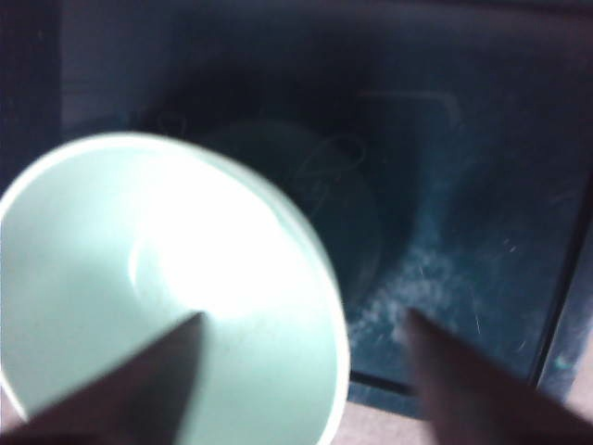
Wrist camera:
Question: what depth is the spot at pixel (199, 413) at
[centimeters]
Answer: roughly 16.2 cm

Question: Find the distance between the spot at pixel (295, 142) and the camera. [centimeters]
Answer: roughly 15.7 cm

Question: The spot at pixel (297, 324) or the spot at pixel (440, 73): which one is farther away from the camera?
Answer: the spot at pixel (297, 324)

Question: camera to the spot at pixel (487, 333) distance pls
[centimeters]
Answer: roughly 15.8 cm

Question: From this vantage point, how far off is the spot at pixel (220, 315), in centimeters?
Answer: roughly 17.7 cm

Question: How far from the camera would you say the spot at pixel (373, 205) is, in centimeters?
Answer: roughly 15.7 cm

